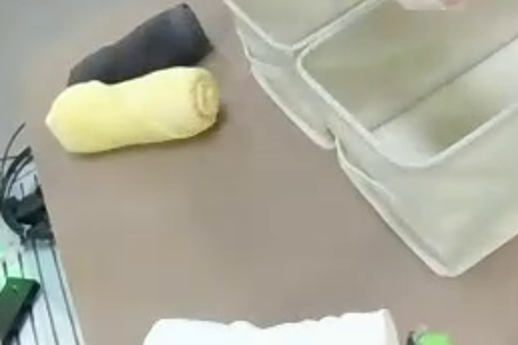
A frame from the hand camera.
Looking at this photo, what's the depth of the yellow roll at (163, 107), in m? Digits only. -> 0.876
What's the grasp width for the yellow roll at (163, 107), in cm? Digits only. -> 7.8
